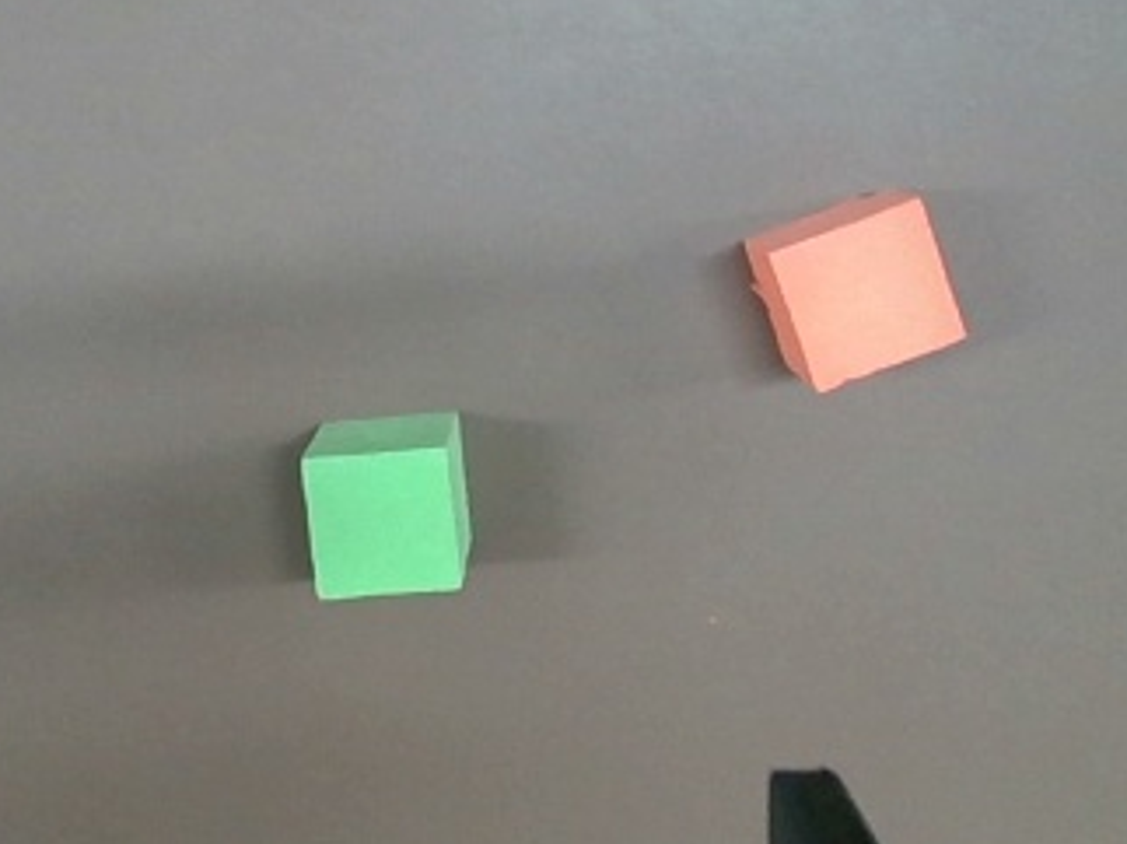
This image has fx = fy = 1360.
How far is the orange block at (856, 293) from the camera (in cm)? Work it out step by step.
True size: about 6.5 cm
Edge pixels: (827, 211), (884, 369)
Size in pixels = sqrt((884 - 827)^2 + (369 - 211)^2) = 168 px
Distance = focal length * true size / size in pixels = 1360 * 6.5 / 168 = 52.6 cm
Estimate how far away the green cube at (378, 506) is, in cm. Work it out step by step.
True size: about 6.3 cm
Edge pixels: (308, 513), (465, 499)
Size in pixels = sqrt((465 - 308)^2 + (513 - 499)^2) = 158 px
Distance = focal length * true size / size in pixels = 1360 * 6.3 / 158 = 54.2 cm
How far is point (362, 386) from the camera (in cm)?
59.3
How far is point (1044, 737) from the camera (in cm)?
60.2
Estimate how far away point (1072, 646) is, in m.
0.595
